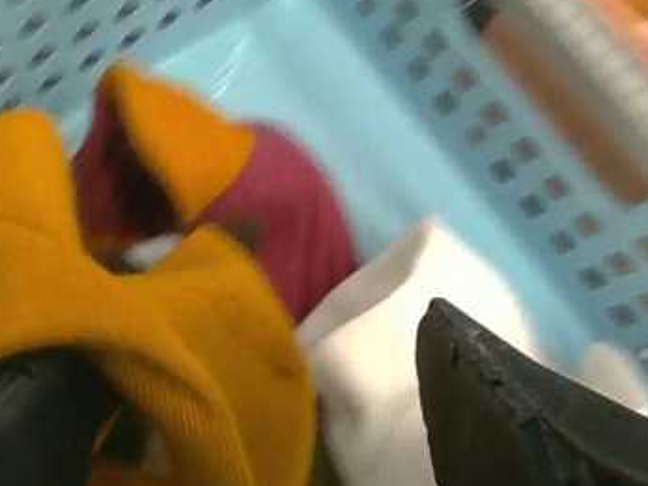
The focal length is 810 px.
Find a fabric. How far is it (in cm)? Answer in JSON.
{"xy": [178, 169], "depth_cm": 19.6}
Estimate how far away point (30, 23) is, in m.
0.225
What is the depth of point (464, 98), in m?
0.261
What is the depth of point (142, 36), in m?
0.262
